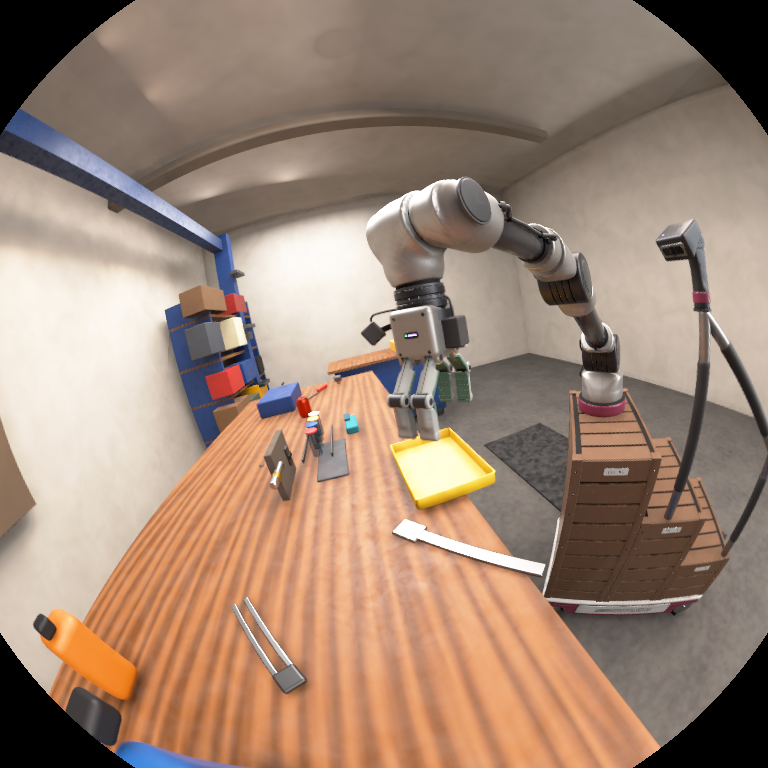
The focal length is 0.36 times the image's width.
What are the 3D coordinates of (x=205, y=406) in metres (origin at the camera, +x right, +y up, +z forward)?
(-1.951, -0.246, 2.575)

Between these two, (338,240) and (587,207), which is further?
(338,240)

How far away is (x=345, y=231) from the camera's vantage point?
3919mm

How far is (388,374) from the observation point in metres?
2.892

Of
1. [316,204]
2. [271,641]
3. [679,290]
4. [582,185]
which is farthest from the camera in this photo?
[316,204]

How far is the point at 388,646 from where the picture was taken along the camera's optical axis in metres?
0.271

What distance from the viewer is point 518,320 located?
15.709ft

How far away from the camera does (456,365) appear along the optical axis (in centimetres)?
38.3

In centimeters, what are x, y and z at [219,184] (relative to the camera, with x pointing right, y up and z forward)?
(-186.7, 226.4, 215.5)

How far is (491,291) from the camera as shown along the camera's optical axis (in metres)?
4.565

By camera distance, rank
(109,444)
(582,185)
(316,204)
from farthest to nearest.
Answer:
(316,204) → (582,185) → (109,444)

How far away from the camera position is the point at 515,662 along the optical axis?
0.646 ft

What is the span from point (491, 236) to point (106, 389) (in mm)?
2586

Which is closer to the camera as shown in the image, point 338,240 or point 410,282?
point 410,282

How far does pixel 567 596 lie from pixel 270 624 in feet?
3.451

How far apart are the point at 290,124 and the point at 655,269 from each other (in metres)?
3.998

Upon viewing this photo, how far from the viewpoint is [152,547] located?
1.601ft

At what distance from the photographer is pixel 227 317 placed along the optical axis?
2904 millimetres

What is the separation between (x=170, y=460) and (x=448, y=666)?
2895 millimetres

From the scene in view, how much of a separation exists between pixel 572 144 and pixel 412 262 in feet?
14.102

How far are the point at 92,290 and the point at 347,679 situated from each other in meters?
2.801

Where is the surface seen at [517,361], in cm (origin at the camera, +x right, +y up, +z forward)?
(240.7, 40.6, 456.6)
